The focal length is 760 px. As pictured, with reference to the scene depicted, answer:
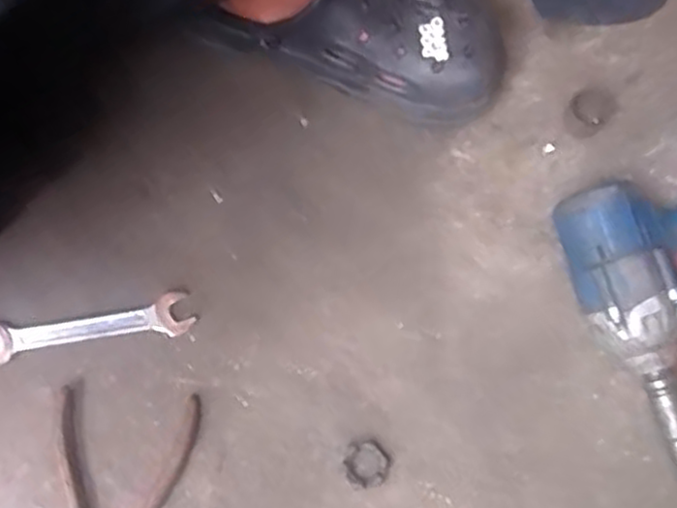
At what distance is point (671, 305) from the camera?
18.28 inches

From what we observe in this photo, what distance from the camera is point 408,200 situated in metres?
0.539

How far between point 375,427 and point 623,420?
0.544 feet

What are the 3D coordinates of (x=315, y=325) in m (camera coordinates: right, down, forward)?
(-0.016, 0.049, 0.528)

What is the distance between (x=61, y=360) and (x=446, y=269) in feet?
0.880

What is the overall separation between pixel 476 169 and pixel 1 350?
1.147ft

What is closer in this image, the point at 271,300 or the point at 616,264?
the point at 616,264

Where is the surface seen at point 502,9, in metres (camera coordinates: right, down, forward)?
(0.119, -0.178, 0.553)

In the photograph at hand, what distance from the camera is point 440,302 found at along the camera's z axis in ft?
1.718

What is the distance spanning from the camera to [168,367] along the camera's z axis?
519mm

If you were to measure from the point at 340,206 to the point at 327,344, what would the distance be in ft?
0.320

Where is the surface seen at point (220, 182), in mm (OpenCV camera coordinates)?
(-83, -50, 538)

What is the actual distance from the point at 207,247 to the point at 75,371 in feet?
0.398

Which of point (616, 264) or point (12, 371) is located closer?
point (616, 264)

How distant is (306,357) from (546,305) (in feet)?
0.552

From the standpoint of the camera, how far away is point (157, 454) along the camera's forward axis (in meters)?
0.512

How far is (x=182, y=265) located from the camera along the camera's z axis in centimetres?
52.9

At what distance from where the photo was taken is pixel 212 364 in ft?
1.707

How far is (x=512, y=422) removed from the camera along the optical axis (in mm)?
508

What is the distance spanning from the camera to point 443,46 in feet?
1.613

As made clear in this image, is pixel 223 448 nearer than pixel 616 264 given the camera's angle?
No
